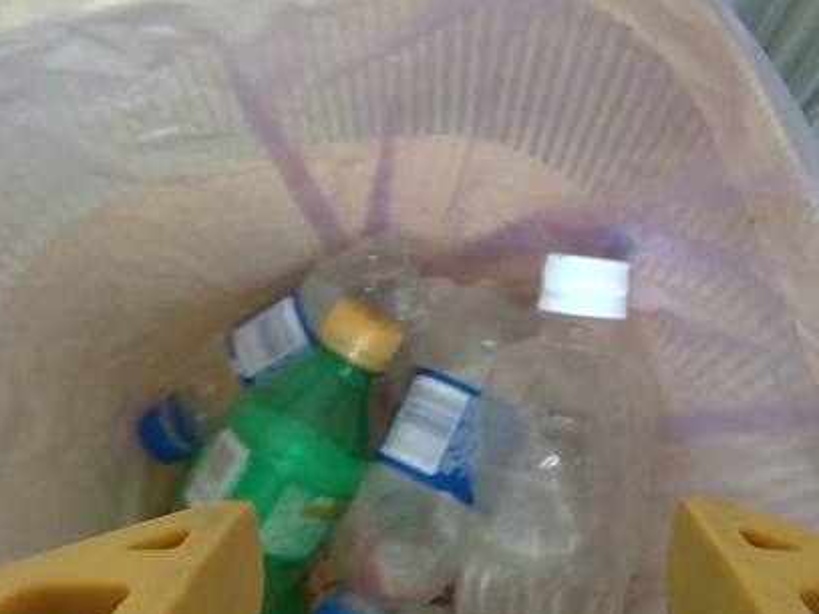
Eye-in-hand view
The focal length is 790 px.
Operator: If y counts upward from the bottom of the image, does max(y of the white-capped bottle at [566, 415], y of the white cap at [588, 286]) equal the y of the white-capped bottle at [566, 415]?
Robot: no
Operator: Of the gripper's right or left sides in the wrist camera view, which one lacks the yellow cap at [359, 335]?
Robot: right
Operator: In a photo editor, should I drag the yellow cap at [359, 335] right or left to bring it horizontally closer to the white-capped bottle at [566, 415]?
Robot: right
